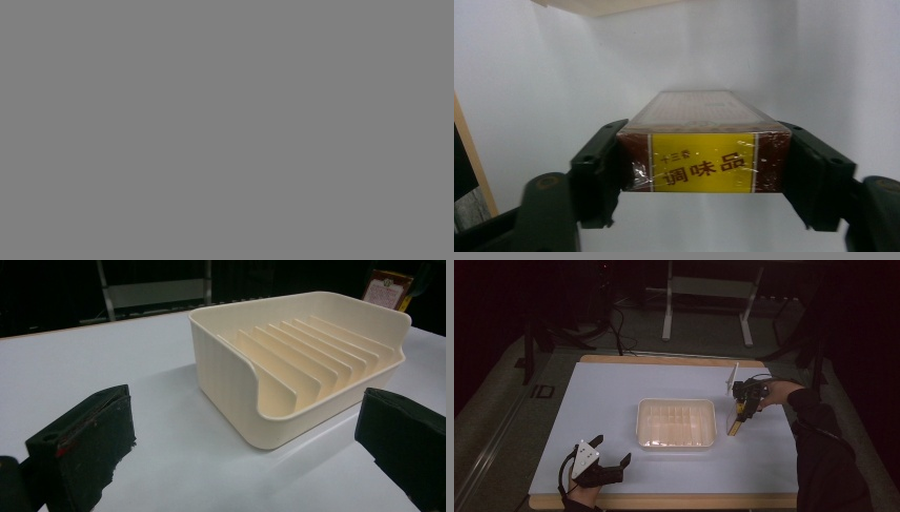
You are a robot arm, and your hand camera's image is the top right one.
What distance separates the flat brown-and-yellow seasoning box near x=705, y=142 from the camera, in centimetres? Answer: It's about 7.4 cm away.
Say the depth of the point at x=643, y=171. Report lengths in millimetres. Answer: Close to 77 mm.
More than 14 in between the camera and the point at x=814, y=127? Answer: Nope
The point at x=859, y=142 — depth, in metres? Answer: 0.199 m.
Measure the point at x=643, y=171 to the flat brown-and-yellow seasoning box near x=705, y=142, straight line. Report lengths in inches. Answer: Roughly 0.9 in.
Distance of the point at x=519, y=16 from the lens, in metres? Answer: Close to 0.186 m.
